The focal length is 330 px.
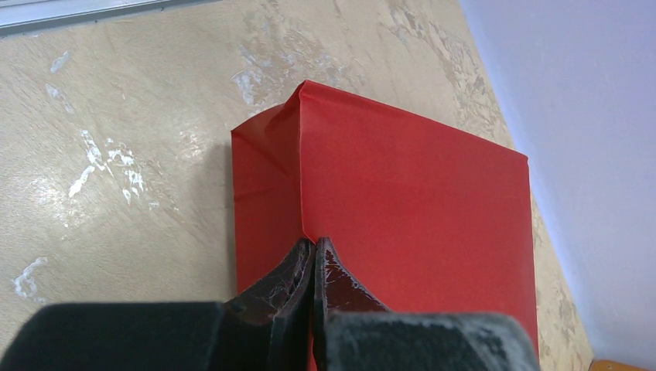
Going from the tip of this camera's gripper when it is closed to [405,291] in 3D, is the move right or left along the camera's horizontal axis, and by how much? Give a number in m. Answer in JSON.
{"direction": "right", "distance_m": 0.049}

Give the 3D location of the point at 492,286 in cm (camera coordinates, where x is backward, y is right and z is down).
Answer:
(-23.5, 11.3, 6.9)

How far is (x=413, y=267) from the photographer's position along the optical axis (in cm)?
19.5

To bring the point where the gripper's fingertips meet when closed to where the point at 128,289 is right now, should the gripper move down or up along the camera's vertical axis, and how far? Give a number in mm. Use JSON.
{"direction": "down", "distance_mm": 30}

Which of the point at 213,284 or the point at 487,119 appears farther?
the point at 487,119

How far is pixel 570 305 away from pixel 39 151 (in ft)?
2.02

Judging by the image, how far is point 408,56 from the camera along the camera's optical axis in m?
0.34

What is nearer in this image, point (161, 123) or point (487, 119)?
point (161, 123)

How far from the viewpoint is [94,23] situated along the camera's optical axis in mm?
182

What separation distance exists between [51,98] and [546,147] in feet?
1.66

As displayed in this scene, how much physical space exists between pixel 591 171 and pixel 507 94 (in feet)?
0.47

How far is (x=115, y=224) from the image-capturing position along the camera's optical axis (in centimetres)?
17.7

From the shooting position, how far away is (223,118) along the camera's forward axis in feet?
0.71

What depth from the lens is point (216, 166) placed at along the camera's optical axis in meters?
0.21

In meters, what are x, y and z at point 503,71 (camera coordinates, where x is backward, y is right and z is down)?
(-0.430, 0.223, -0.153)

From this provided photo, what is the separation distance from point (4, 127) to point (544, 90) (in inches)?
19.64

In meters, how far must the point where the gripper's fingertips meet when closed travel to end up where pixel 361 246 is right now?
0.04

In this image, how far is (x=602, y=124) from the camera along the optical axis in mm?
386

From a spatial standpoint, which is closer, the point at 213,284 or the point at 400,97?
the point at 213,284

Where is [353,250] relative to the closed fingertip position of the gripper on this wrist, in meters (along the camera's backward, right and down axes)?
(-0.026, 0.018, 0.008)

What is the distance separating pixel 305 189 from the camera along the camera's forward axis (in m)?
0.16

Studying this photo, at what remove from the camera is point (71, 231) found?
166 mm

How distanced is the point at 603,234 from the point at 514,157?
28.7 cm

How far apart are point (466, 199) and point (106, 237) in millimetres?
220

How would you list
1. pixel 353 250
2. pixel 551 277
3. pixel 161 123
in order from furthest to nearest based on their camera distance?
pixel 551 277 > pixel 161 123 > pixel 353 250

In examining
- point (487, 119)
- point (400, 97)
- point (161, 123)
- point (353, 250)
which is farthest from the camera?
point (487, 119)

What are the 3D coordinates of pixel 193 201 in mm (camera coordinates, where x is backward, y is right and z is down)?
(-201, -84, 8)
